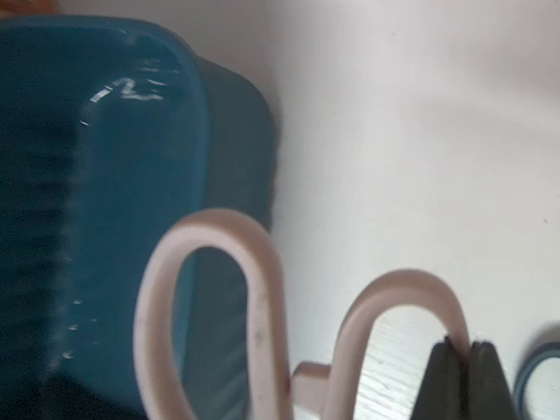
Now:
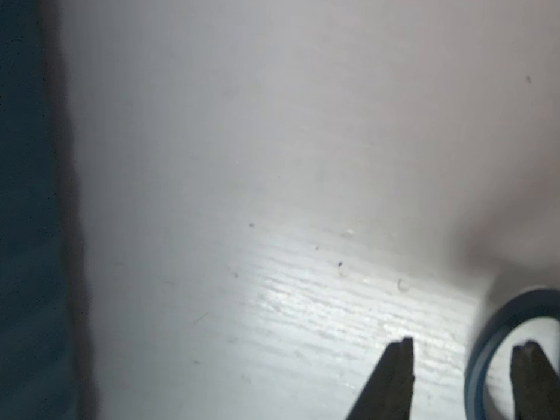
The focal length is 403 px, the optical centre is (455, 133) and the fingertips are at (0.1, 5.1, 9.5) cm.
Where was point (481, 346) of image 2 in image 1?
[519, 376]
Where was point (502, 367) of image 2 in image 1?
[533, 391]
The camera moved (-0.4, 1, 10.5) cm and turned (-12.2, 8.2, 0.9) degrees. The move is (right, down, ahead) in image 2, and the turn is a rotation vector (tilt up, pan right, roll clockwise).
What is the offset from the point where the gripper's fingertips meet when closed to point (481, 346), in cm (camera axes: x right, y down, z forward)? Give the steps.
Same point in image 1: (519, 376)
Lens distortion: small, but non-square pixels can throw off triangulation
Estimated depth ≈ 11.5 cm
Right of the camera ≈ 0.7 cm
Down from the camera ≈ 5.7 cm
From the fingertips = (right, down, depth) - fingertips = (0.7, 5.7, 11.5) - (0.1, 5.1, 9.5) = (0.6, 0.6, 2.0) cm
Between the fingers? no
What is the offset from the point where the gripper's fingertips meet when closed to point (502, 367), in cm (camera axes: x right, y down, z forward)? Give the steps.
Same point in image 1: (533, 391)
Lens distortion: small, but non-square pixels can throw off triangulation
Estimated depth ≈ 11.9 cm
Right of the camera ≈ 1.4 cm
Down from the camera ≈ 6.4 cm
From the fingertips = (right, down, depth) - fingertips = (1.4, 6.4, 11.9) - (0.1, 5.1, 9.5) = (1.3, 1.3, 2.4) cm
Between the fingers? no
